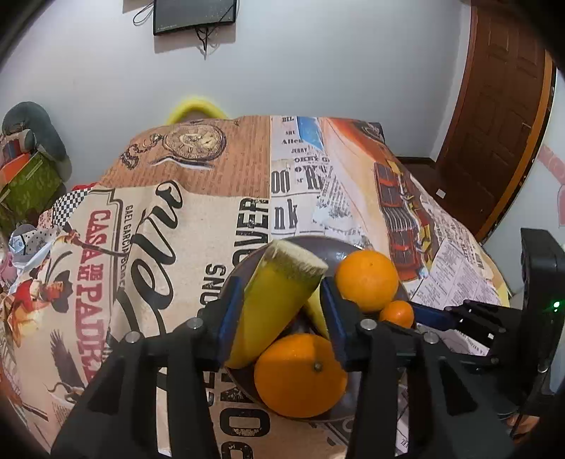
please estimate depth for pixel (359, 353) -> approx. 6.5 cm
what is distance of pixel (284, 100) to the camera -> approx. 109.4 cm
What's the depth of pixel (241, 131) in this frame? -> approx. 43.7 cm
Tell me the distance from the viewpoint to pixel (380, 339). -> approx. 6.6 cm
